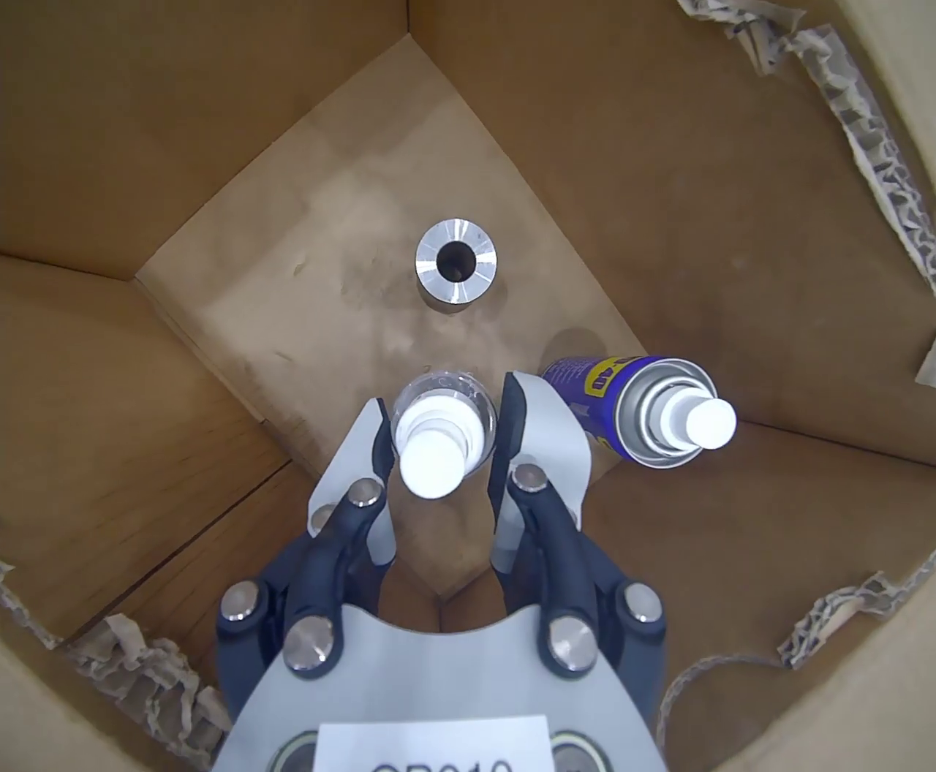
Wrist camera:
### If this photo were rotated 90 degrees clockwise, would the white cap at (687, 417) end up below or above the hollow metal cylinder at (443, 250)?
Below.

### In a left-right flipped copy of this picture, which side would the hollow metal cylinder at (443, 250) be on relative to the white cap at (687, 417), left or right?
Right.

